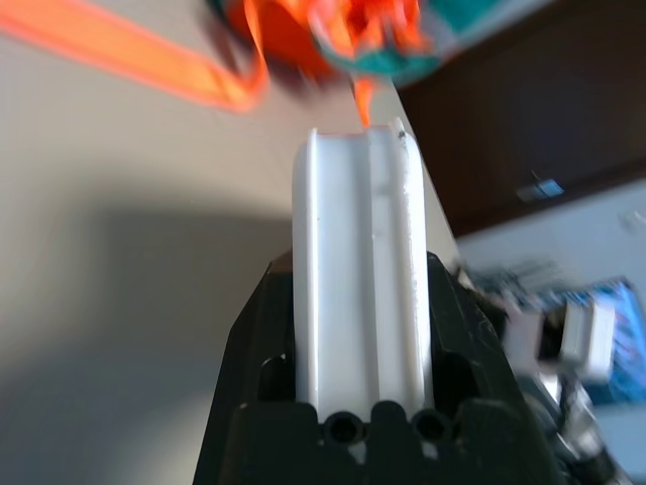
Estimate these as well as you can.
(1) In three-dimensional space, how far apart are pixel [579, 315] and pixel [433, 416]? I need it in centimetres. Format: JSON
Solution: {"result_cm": 24.6}
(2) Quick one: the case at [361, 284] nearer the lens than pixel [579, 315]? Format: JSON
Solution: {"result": true}
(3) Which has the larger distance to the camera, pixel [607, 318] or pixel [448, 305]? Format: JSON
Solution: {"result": "pixel [607, 318]"}
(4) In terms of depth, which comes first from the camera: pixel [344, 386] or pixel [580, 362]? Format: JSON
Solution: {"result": "pixel [344, 386]"}
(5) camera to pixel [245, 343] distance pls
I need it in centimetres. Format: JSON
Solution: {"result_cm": 8.2}
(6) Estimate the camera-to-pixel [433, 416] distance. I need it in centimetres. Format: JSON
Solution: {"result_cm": 6.4}
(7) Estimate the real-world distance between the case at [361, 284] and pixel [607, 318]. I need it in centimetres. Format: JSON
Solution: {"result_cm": 24.3}
